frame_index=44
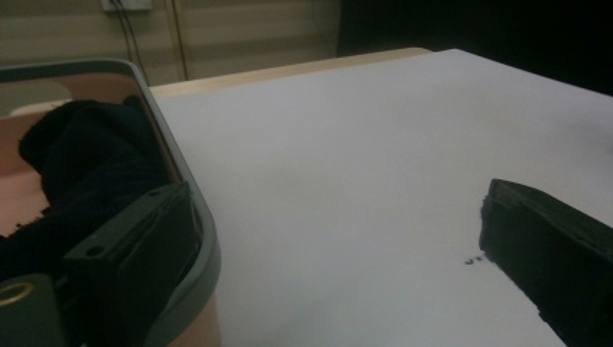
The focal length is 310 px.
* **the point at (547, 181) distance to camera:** 316 mm
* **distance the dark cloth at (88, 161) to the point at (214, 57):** 1488 mm
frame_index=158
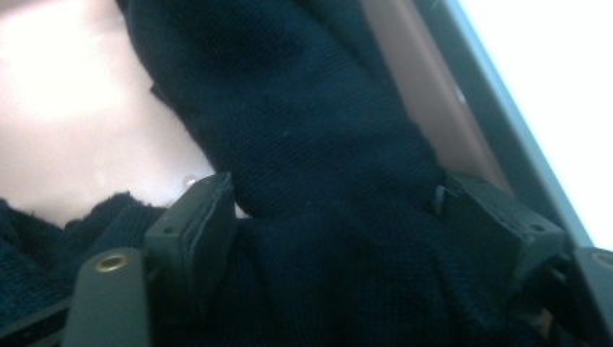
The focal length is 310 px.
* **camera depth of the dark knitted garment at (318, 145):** 98 mm
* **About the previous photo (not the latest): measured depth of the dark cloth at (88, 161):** 202 mm
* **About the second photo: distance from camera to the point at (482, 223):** 80 mm
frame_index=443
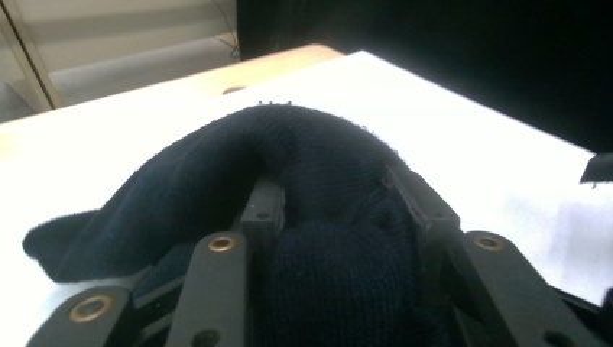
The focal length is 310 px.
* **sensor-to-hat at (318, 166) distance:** 98 mm
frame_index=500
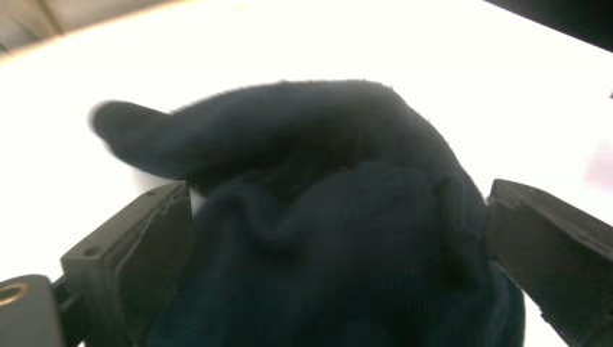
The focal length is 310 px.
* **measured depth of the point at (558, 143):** 274 mm
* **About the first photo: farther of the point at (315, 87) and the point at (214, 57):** The point at (214, 57)
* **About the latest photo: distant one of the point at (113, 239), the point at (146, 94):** The point at (146, 94)
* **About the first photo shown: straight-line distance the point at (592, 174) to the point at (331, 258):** 311 mm
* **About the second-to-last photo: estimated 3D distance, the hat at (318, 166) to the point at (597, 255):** 314 mm
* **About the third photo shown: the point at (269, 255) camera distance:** 79 mm
